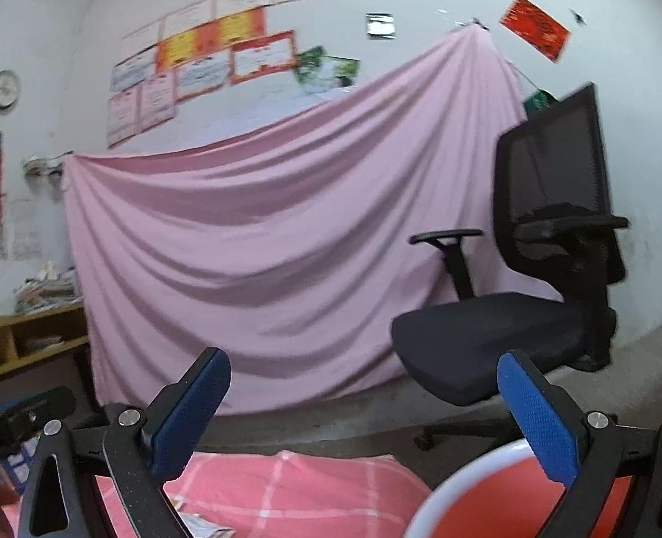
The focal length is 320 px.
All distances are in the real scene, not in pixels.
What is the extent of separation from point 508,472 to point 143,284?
1.180 m

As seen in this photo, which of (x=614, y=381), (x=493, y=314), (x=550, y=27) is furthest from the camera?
(x=550, y=27)

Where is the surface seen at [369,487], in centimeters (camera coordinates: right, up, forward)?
(3.3, -22.1, 26.7)

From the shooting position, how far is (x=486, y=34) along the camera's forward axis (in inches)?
36.56

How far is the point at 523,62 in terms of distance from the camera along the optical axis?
3.144 feet

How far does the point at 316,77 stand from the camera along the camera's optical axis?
40.81 inches

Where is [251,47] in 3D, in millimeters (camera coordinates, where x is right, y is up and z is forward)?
(-349, 897, 1048)

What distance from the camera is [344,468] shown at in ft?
0.998

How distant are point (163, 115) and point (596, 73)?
6.632ft

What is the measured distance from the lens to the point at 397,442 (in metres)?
1.006

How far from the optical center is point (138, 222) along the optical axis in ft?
3.411

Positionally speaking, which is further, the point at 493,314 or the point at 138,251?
the point at 138,251

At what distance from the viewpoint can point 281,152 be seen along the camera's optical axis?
3.294ft

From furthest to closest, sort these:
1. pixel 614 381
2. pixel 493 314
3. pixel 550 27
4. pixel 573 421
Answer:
pixel 550 27, pixel 614 381, pixel 493 314, pixel 573 421

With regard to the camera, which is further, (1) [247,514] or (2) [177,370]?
(2) [177,370]

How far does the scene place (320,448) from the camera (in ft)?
3.530

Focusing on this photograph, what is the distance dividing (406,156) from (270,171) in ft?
1.479

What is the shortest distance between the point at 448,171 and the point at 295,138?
526 mm

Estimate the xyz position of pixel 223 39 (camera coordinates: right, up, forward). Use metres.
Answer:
(-0.490, 0.969, 1.054)

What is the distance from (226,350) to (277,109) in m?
0.865

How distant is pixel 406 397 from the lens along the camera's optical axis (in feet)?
3.528

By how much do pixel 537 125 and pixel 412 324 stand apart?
61.9 centimetres

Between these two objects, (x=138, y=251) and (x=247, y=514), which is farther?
(x=138, y=251)
